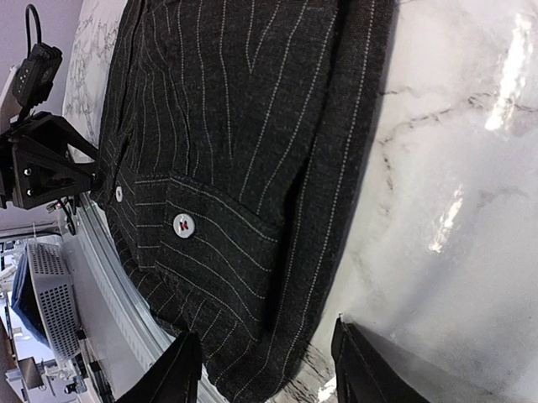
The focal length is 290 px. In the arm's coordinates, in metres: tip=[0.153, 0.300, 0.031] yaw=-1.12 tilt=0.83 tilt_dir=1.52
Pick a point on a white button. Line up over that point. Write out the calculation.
White button: at (183, 222)
Spot straight below the gripper: (285, 333)
Error right in the picture ~ -0.053 m
Error up in the picture ~ 0.038 m
Picture right, in the arm's axes = (cos(yaw), sin(yaw)) = (cos(-1.12), sin(-1.12)) = (0.436, -0.900)
Picture up, in the arm's axes = (-sin(yaw), cos(yaw)) = (0.900, 0.436)
Move = error right * picture right + error up * picture up = -0.053 * (0.436, -0.900) + 0.038 * (0.900, 0.436) = (0.011, 0.064) m
Target = tip + move = (0.153, 0.300) + (0.011, 0.064) = (0.164, 0.364) m
Distance to move = sqrt(0.011**2 + 0.064**2) = 0.065 m
Lined up before the move (within 0.02 m)? 0.065 >= 0.02, so no
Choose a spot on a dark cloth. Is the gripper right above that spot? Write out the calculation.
Dark cloth: at (239, 102)
Spot straight below the gripper: (285, 333)
Error right in the picture ~ -0.015 m
Error up in the picture ~ 0.085 m
Picture right, in the arm's axes = (cos(yaw), sin(yaw)) = (cos(-1.12), sin(-1.12)) = (0.436, -0.900)
Picture up, in the arm's axes = (-sin(yaw), cos(yaw)) = (0.900, 0.436)
Move = error right * picture right + error up * picture up = -0.015 * (0.436, -0.900) + 0.085 * (0.900, 0.436) = (0.070, 0.051) m
Target = tip + move = (0.153, 0.300) + (0.070, 0.051) = (0.223, 0.351) m
Distance to move = sqrt(0.070**2 + 0.051**2) = 0.087 m
Lined up (within 0.02 m)? 0.087 >= 0.02, so no
